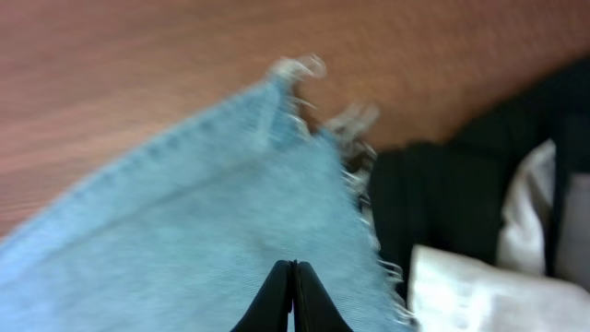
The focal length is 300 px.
**Question:** Which way is the white garment at pixel (529, 196), left or right of the gripper jaws? Use a full sentence.
**Answer:** To center on the white garment at pixel (529, 196), the arm must translate right.

**Question:** If the gripper moves 4 cm in the direction it points, is it still short of the denim at pixel (146, 254), or not?
**Answer:** yes

**Question:** left or right for the denim at pixel (146, 254)
Use a full sentence.
**Answer:** For alignment with the denim at pixel (146, 254), the direction of travel is left.

